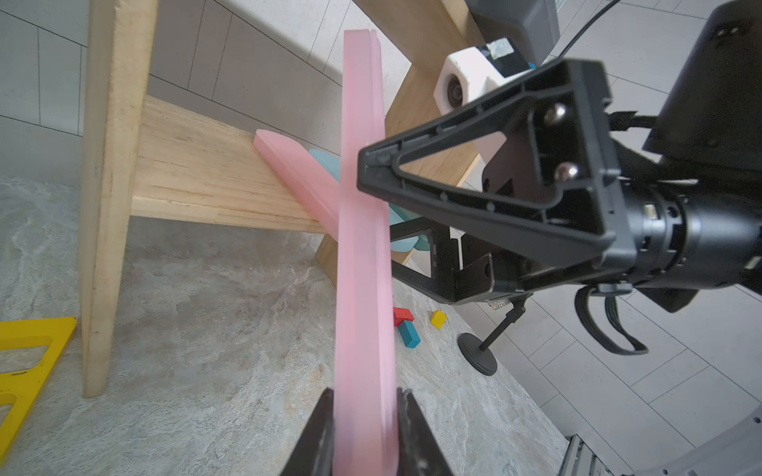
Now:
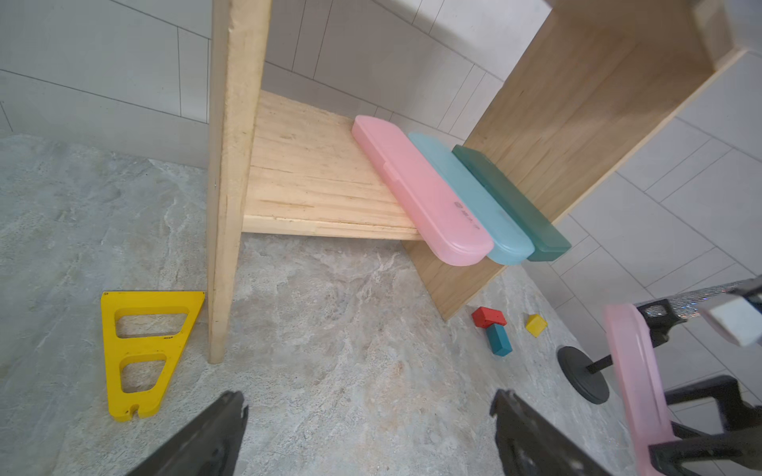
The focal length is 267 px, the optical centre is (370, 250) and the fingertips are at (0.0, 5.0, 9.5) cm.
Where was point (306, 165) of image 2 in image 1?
[204, 163]
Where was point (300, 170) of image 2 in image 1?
[197, 166]
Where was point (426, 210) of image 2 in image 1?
[322, 201]
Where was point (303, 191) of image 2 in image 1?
[200, 183]
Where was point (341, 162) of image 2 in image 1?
[242, 165]
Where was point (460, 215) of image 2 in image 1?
[354, 206]
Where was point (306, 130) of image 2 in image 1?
[203, 136]
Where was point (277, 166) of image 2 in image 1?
[171, 160]
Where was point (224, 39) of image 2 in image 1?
[109, 16]
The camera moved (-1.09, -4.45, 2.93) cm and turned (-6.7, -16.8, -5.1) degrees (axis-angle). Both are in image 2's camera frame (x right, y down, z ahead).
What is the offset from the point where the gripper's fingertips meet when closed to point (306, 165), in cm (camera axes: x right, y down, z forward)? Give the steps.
Same point in image 1: (204, 163)
Lens distortion: small
With the camera's turn undone = (204, 163) rotated by (6.7, 16.8, 5.1) degrees = (302, 130)
Parallax in y = 130 - 165 = -35 px
Pixels from centre = 130 - 250 = -120 px
Depth = (focal length × move down - pixels from centre × move ahead) / parallax = (267 × (-4.45) - (-120) × 2.93) / (-35) = (-1188.15 - (-351.6)) / (-35) = -836.55 / (-35) = 23.9 cm
Right of the camera ≈ -5.7 cm
Down from the camera ≈ -7.1 cm
From the fingertips = (right, down, depth) - fingertips = (-5.7, -7.1, 23.9) - (0.0, 5.0, 9.5) = (-5.7, -12.1, 14.4) cm
Would the fingertips close on that exact spot? no
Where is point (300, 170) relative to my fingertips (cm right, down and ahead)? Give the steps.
Same point in image 1: (197, 166)
Lens distortion: small
With the camera's turn undone = (197, 166) rotated by (6.7, 16.8, 5.1) degrees = (296, 133)
Parallax in y = 133 - 170 = -37 px
Pixels from centre = 133 - 250 = -117 px
Depth = (focal length × move down - pixels from centre × move ahead) / parallax = (267 × (-4.45) - (-117) × 2.93) / (-37) = (-1188.15 - (-342.81)) / (-37) = -845.34 / (-37) = 22.8 cm
Right of the camera ≈ -6.0 cm
Down from the camera ≈ -6.4 cm
From the fingertips = (right, down, depth) - fingertips = (-6.0, -6.4, 22.8) - (0.0, 5.0, 9.5) = (-6.0, -11.4, 13.3) cm
Would the fingertips close on that exact spot? no
